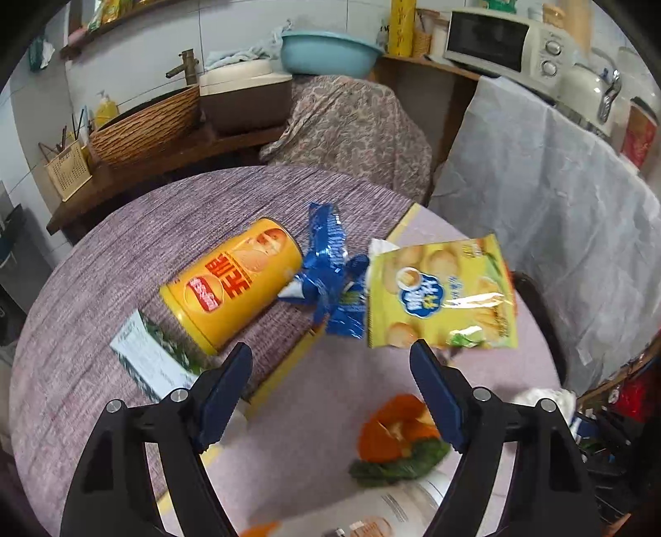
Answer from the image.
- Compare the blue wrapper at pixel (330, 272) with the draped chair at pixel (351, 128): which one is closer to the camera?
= blue wrapper
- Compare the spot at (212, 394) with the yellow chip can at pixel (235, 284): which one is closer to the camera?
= spot at (212, 394)
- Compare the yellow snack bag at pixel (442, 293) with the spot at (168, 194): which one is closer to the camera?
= yellow snack bag at pixel (442, 293)
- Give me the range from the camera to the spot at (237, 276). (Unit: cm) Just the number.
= 17.6
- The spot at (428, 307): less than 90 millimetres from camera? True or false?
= false
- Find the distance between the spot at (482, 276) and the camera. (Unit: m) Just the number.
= 0.185
